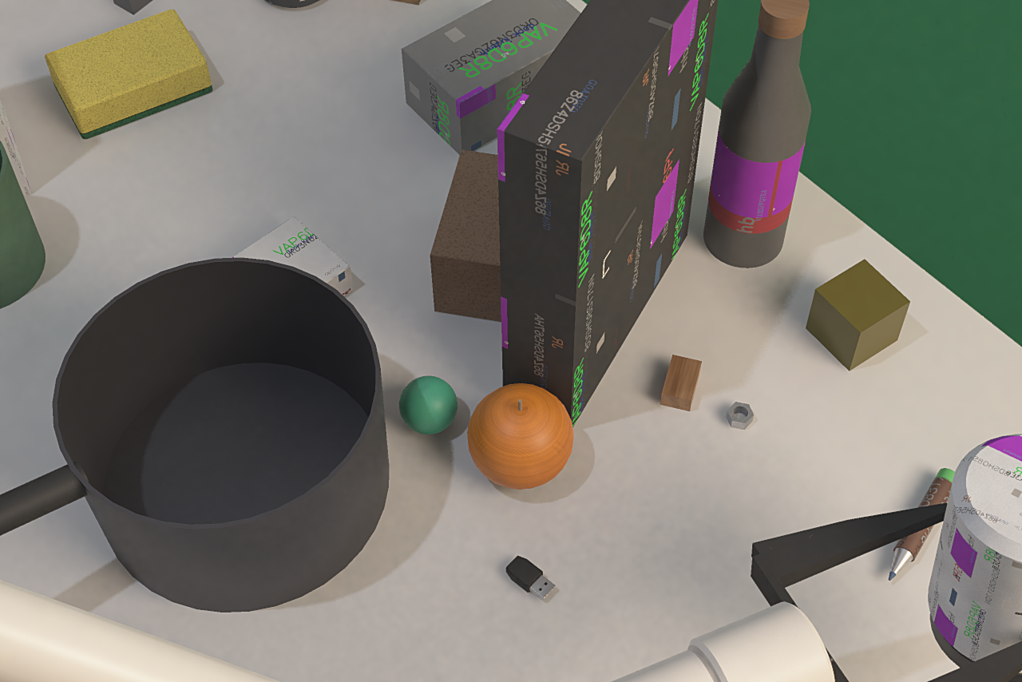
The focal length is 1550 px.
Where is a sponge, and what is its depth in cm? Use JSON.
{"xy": [128, 73], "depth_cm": 121.7}
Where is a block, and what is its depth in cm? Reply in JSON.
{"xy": [680, 382], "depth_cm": 106.7}
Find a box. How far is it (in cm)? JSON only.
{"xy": [481, 66], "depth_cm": 118.1}
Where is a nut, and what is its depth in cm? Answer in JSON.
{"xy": [741, 410], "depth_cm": 106.5}
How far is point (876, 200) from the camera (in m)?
1.64
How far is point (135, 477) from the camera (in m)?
1.04
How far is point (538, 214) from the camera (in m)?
0.89
